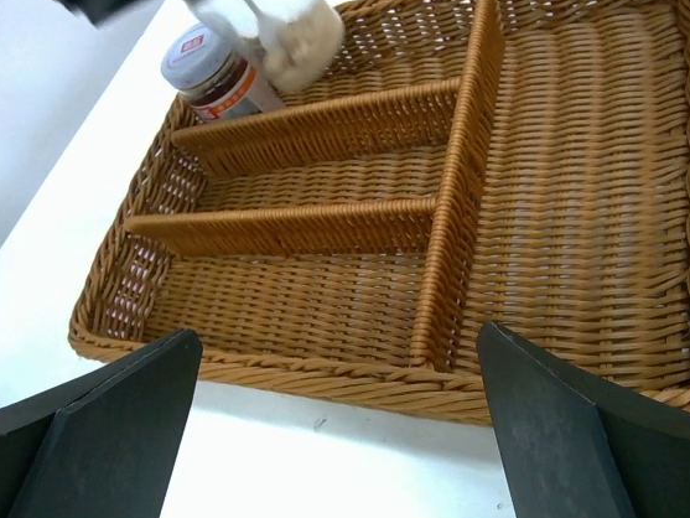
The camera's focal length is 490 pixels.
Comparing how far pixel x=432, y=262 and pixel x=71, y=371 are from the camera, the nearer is pixel x=432, y=262.
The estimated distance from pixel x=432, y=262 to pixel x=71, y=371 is 35.7 cm.
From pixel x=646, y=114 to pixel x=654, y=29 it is 6.6 cm.
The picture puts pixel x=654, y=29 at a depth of 29.5 cm.
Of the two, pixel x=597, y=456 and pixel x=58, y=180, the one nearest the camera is pixel x=597, y=456.
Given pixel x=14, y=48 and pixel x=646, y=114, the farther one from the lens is pixel x=14, y=48.
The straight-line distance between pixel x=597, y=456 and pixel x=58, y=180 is 70.1 cm.
